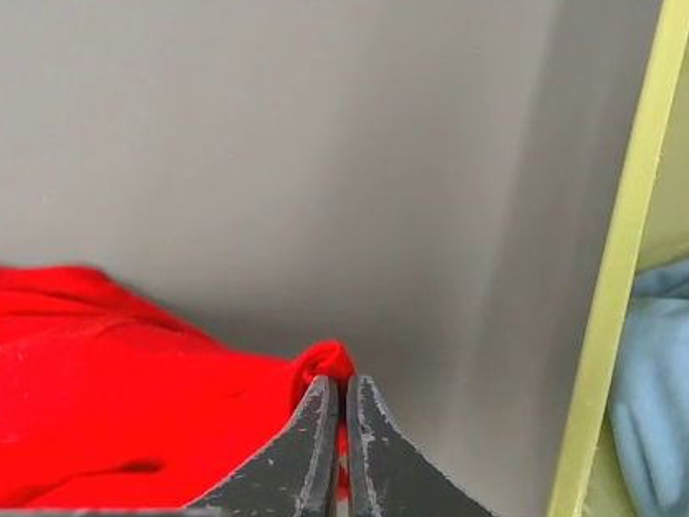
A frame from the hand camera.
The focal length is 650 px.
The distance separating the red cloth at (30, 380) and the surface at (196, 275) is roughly 4.2 inches.
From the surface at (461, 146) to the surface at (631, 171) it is 7.4 inches.
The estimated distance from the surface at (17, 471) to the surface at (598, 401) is 12.8 inches.
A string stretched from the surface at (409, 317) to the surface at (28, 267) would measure 9.4 inches.
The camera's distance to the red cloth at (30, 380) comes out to 14.2 inches.
